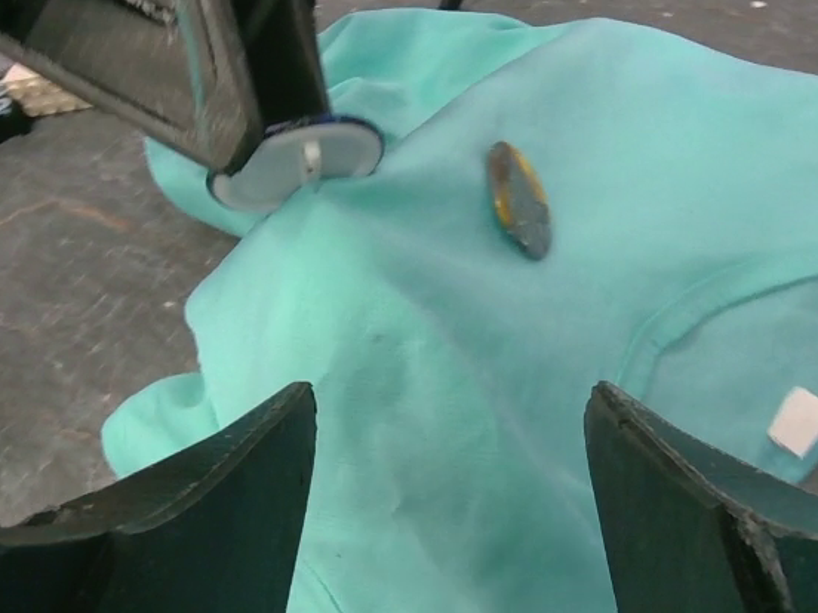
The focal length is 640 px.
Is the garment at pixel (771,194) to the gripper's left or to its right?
Right.
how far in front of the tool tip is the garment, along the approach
146 mm.
